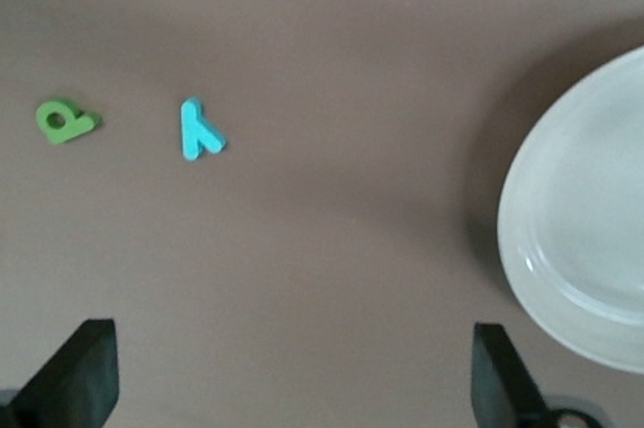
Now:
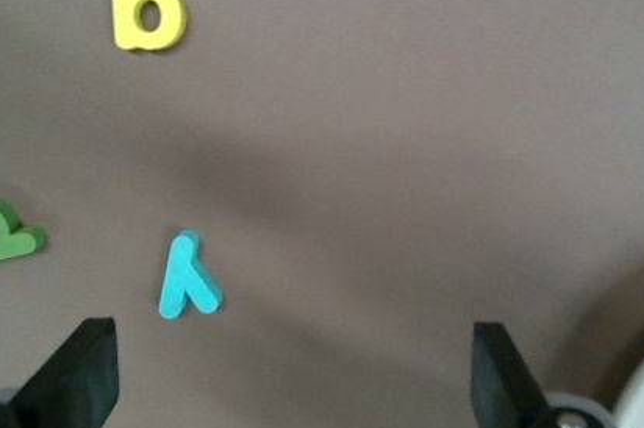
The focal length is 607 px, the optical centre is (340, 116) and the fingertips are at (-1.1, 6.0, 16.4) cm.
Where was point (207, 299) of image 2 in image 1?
[214, 143]
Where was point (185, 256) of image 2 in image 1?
[192, 116]
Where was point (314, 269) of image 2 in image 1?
[285, 110]
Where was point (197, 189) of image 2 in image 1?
[191, 68]
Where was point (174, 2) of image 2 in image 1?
out of view
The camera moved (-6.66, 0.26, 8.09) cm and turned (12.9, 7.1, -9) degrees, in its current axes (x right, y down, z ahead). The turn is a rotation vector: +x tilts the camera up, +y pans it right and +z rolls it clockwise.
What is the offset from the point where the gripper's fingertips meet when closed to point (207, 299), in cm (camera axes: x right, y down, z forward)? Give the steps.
In image 1: (214, 143)
Lens distortion: small
With the camera's turn undone = (214, 143) rotated by (-12.9, -7.1, 9) degrees = (113, 259)
Parallax in x = 113 - 207 = -94 px
Pixels from centre = 113 - 340 = -227 px
Depth = (focal length × move right - pixels from centre × move ahead) / parallax = (607 × (-6.66) - (-227) × 8.09) / (-94) = (-4042.62 - (-1836.43)) / (-94) = -2206.19 / (-94) = 23.5 cm
Right of the camera = (x - centre x) × depth / focal length = (207 - 340) × 23.5 / 607 = -5.1 cm
Down from the camera = (y - centre y) × depth / focal length = (299 - 116) × 23.5 / 607 = 7.1 cm
Offset = (right, down, depth) - fingertips = (-5.1, 7.1, 23.5) - (-1.1, 6.0, 16.4) = (-4.0, 1.1, 7.1) cm
If I closed now, would that point be between the fingertips? no
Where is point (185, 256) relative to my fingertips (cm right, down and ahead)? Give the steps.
In image 1: (192, 116)
Lens distortion: small
With the camera's turn undone = (192, 116) rotated by (-12.9, -7.1, 9) degrees = (96, 226)
Parallax in x = 96 - 185 = -89 px
Pixels from centre = 96 - 340 = -244 px
Depth = (focal length × move right - pixels from centre × move ahead) / parallax = (607 × (-6.66) - (-244) × 8.09) / (-89) = (-4042.62 - (-1973.96)) / (-89) = -2068.66 / (-89) = 23.2 cm
Right of the camera = (x - centre x) × depth / focal length = (185 - 340) × 23.2 / 607 = -5.9 cm
Down from the camera = (y - centre y) × depth / focal length = (256 - 116) × 23.2 / 607 = 5.4 cm
Offset = (right, down, depth) - fingertips = (-5.9, 5.4, 23.2) - (-1.1, 6.0, 16.4) = (-4.8, -0.6, 6.8) cm
If I closed now, would that point be between the fingertips? no
